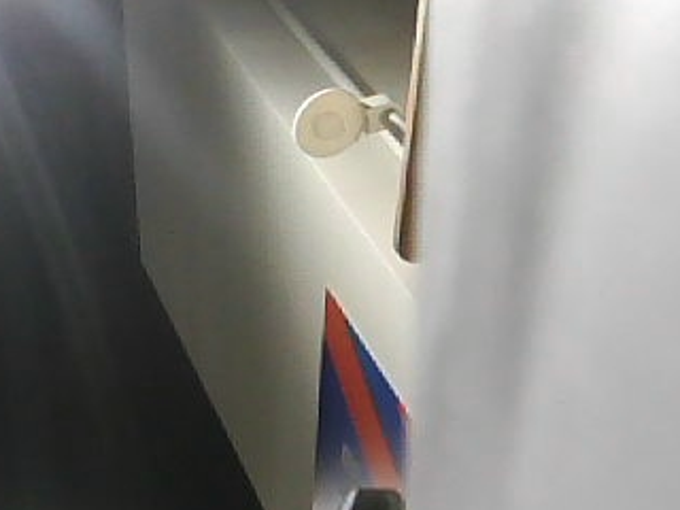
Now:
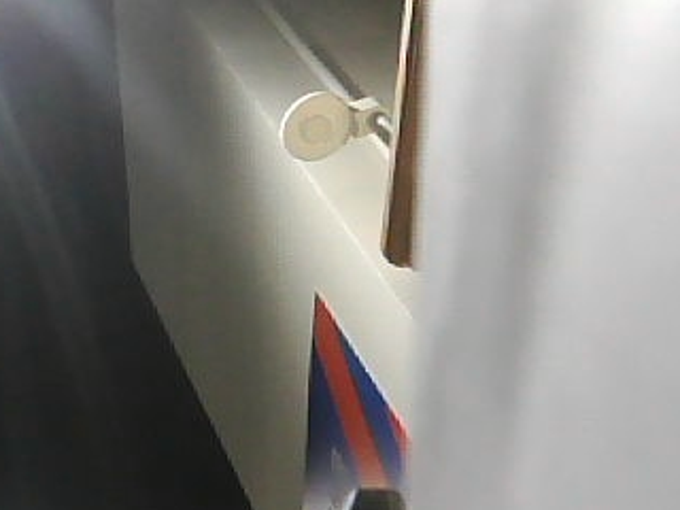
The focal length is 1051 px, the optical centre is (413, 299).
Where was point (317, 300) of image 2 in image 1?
[328, 296]
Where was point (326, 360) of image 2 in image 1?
[337, 356]
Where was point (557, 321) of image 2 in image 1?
moved
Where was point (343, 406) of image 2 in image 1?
[354, 402]
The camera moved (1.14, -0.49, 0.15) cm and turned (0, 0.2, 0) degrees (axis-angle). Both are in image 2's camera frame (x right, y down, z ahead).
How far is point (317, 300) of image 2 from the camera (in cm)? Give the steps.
Same point in image 1: (328, 296)
Lens distortion: small
Corrected for the turn = (328, 296) rotated by (0, -0.2, 0) degrees = (324, 296)
Disparity in x = 324 - 317 = 7 px, too small to triangulate
Estimated depth ~ 158.1 cm
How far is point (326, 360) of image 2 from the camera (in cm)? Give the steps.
Same point in image 1: (337, 356)
Lens distortion: small
Corrected for the turn = (337, 356) rotated by (0, -0.2, 0) degrees = (333, 356)
Disparity in x = 333 - 326 = 7 px, too small to triangulate
Estimated depth ~ 161.3 cm
